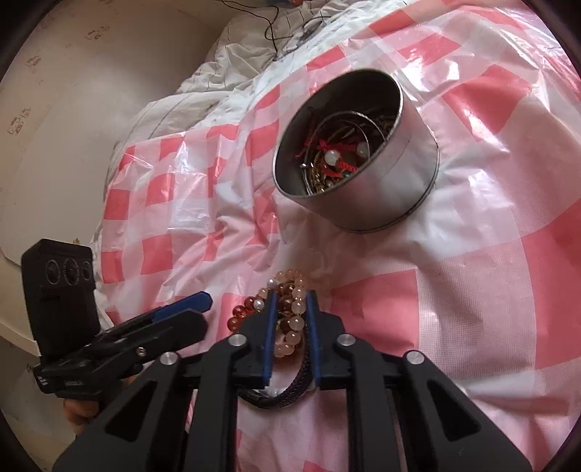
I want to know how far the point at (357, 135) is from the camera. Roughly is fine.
13 centimeters
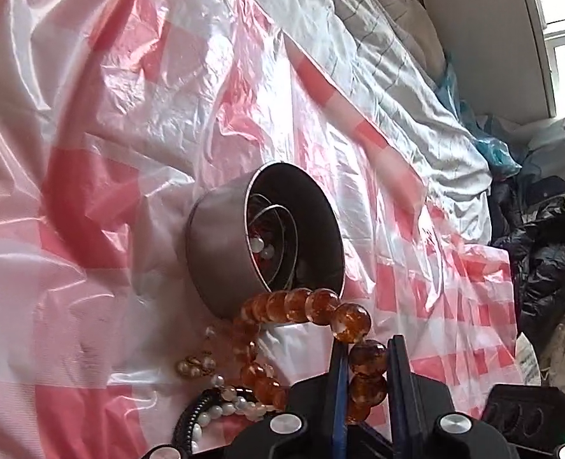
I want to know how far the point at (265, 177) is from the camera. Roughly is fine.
24 centimeters
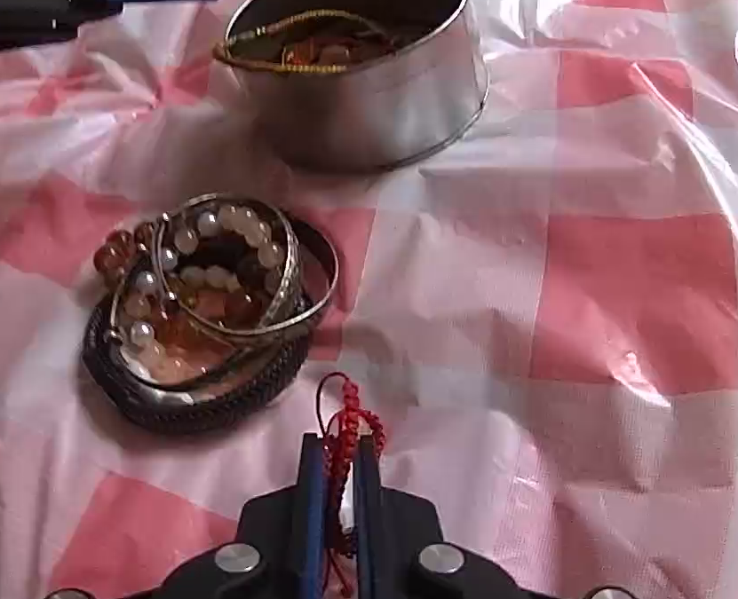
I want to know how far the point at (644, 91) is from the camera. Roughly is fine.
18 centimeters
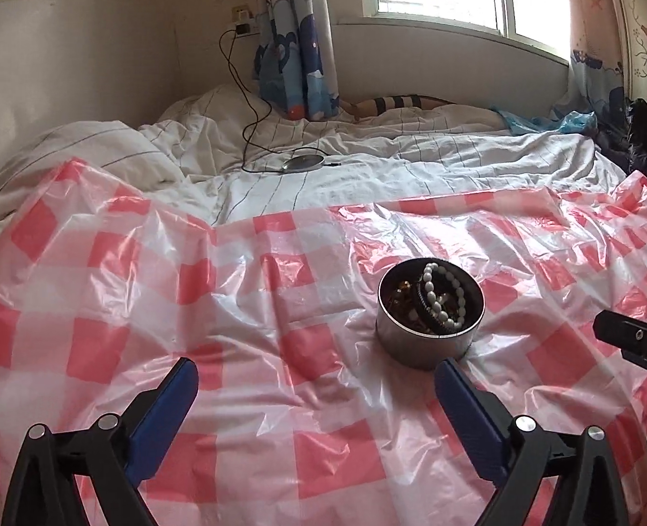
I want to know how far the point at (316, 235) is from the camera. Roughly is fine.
38 centimeters
